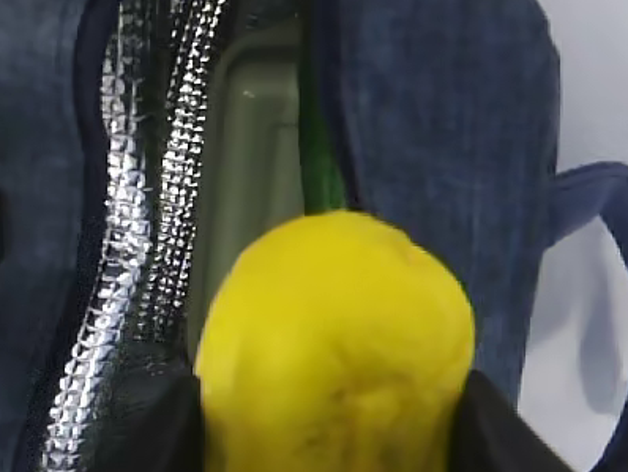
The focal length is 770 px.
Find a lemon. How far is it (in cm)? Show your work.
Position in the image: (335, 354)
Edge pixels: (204, 411), (446, 447)
Size in the image = √((446 − 204)² + (447 − 411)²) = 245 px
True size ≈ 3.4 cm
Depth = focal length × true size ÷ size in the image = 770 × 3.4 ÷ 245 = 10.7 cm
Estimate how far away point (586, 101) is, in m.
0.294
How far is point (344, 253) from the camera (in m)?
0.108
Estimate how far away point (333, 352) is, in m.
0.102
